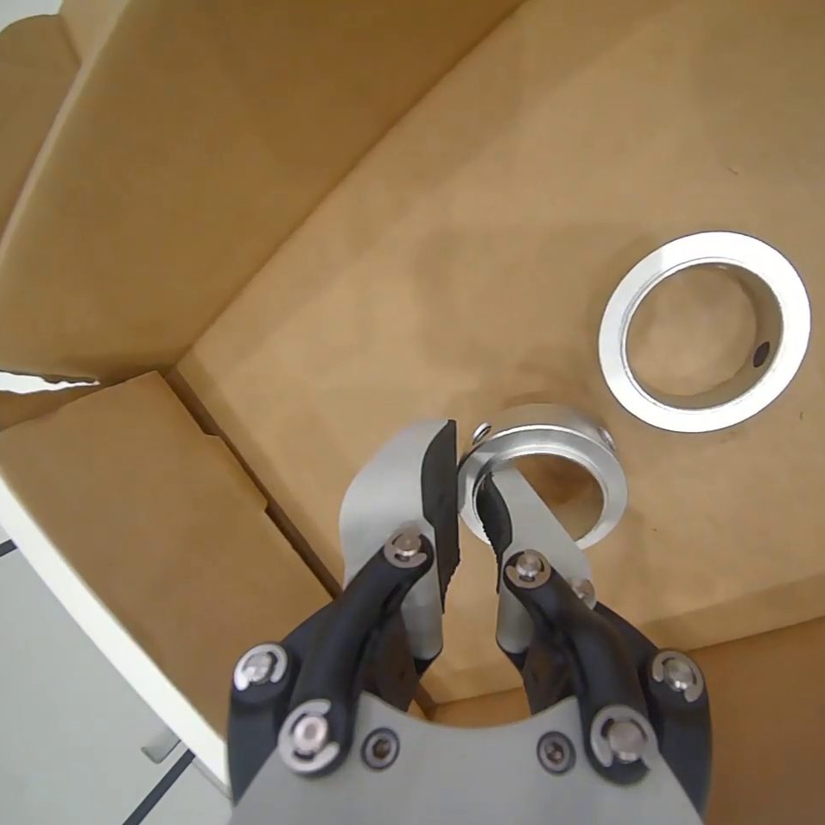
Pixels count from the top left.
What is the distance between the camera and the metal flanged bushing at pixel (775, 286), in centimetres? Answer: Roughly 9.4 centimetres from the viewpoint.
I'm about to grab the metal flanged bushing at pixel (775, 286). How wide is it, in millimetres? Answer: 49 millimetres wide.
